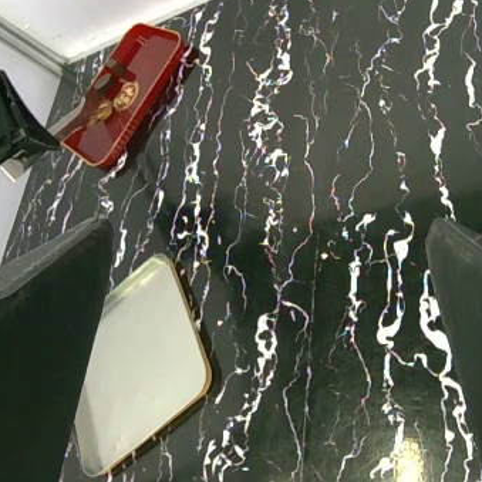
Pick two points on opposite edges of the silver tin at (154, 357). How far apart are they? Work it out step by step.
Physical span ~ 20.8 cm
Opposite edges: (127, 464), (177, 268)
Span in pixels = sqrt((177 - 127)**2 + (464 - 268)**2) = 202 px
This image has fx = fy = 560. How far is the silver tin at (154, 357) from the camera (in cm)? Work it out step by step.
Distance from the camera = focal length * physical span / span in pixels = 560 * 20.8 / 202 = 57.7 cm
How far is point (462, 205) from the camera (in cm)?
49.1
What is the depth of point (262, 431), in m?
0.504
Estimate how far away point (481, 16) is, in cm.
57.0
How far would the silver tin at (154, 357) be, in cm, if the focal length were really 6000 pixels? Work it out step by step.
Distance from the camera = focal length * physical span / span in pixels = 6000 * 20.8 / 202 = 617.8 cm
